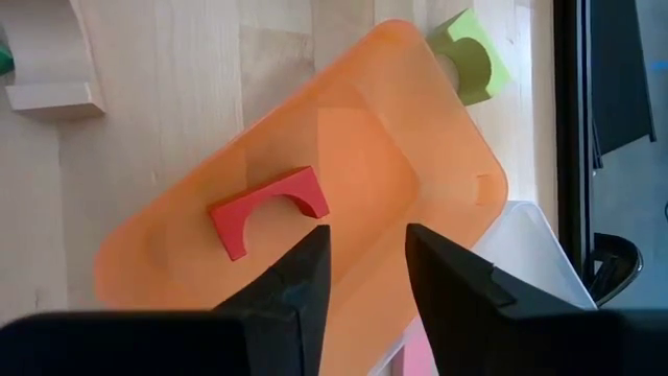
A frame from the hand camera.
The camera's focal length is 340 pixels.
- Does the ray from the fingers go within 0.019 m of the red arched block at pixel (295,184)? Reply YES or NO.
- NO
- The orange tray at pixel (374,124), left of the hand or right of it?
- Right!
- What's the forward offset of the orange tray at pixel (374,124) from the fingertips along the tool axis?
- 5.8 in along the approach axis.
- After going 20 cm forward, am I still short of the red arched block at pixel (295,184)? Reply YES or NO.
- NO
